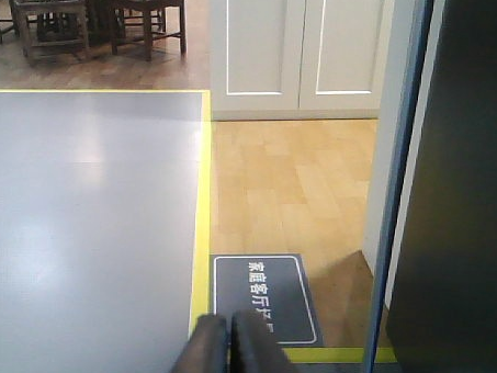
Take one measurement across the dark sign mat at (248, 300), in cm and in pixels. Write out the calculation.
Actual size ~ 28.6 cm
Endpoints: (212, 301), (311, 300)
Size in the image = sqrt((311 - 212)**2 + (301 - 300)**2) = 99 px
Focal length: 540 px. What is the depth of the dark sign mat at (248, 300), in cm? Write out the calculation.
Depth = focal length * actual size / size in the image = 540 * 28.6 / 99 = 156.0 cm
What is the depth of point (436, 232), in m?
1.070
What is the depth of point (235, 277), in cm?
167.2
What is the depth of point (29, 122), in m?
2.926
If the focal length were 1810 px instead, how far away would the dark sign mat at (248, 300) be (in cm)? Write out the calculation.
Depth = focal length * actual size / size in the image = 1810 * 28.6 / 99 = 522.9 cm
